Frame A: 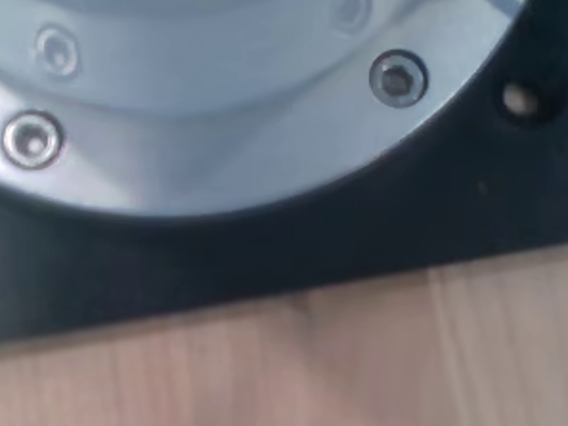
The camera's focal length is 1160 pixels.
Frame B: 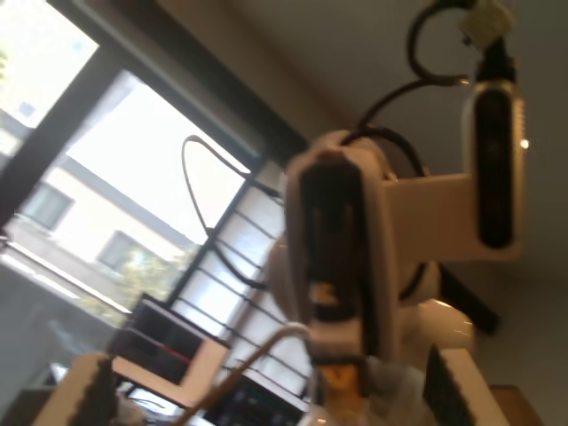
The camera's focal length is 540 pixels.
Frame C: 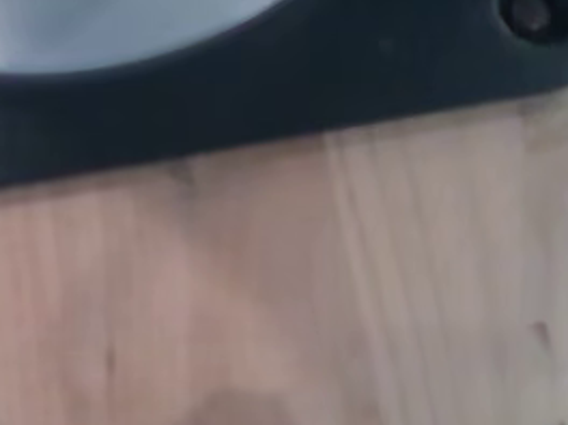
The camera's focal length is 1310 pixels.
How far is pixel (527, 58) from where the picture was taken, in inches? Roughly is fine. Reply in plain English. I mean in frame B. 86 in, roughly.
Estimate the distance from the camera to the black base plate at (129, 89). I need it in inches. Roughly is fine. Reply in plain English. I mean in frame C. Close to 7 in.
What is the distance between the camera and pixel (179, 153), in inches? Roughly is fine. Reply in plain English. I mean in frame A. 7 in.
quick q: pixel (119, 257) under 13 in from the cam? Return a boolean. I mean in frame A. True
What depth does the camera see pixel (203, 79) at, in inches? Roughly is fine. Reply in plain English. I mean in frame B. I'd say 113 in.
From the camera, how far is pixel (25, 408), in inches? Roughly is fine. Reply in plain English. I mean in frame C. 7 in, roughly.
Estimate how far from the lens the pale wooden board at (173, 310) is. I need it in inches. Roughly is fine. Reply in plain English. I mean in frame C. About 7 in.
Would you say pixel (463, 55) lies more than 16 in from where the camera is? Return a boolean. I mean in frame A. False
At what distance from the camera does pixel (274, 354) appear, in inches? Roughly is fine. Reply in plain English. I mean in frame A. Maybe 7 in.
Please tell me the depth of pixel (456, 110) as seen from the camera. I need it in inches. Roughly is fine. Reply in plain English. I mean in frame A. About 7 in.
